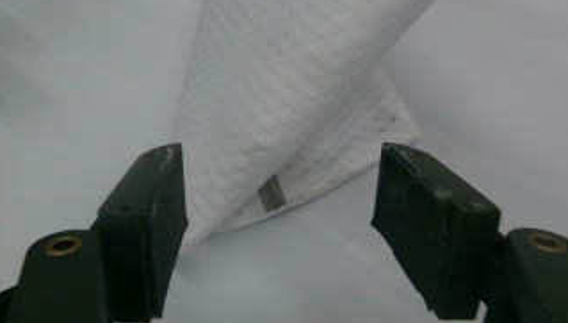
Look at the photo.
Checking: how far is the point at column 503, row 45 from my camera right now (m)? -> 0.194 metres
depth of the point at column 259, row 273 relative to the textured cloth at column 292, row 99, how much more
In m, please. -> 0.026 metres
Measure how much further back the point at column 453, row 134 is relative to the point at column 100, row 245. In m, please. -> 0.108 metres
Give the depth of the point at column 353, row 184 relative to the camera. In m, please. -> 0.173 metres
